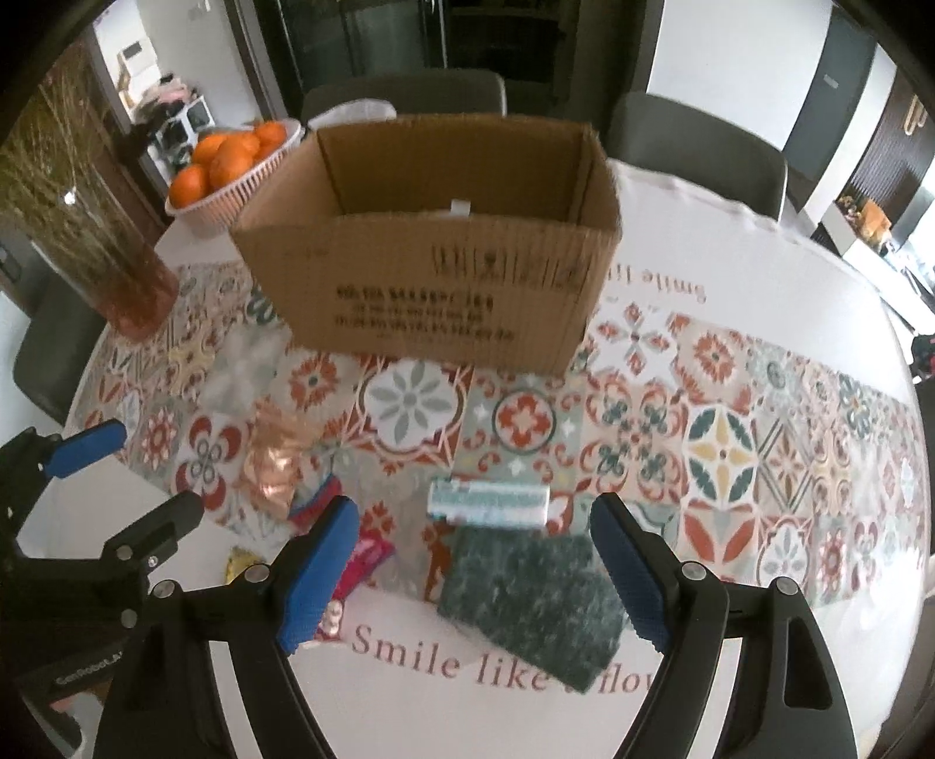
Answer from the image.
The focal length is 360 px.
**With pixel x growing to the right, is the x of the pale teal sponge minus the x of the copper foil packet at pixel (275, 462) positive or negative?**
Positive

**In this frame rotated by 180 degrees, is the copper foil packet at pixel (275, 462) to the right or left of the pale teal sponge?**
Right

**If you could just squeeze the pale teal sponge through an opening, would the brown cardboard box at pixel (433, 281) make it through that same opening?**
No

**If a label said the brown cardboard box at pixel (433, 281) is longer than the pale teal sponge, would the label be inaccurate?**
No

